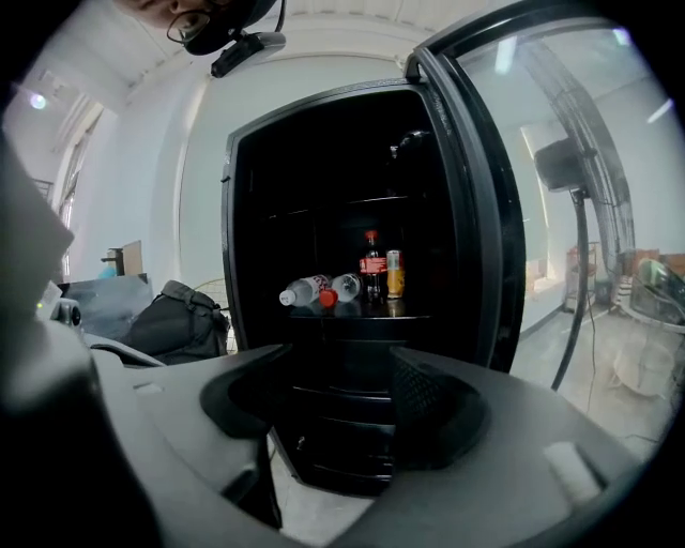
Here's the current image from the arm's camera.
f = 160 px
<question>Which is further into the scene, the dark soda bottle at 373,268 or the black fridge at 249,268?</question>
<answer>The dark soda bottle</answer>
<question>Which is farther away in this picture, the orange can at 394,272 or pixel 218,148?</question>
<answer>Pixel 218,148</answer>
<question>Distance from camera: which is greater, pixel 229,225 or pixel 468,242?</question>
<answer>Pixel 229,225</answer>
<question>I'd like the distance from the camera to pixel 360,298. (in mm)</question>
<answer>400mm</answer>
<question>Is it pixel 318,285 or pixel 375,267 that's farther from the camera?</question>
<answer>Pixel 318,285</answer>
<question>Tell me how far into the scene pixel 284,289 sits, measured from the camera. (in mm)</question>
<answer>373mm</answer>
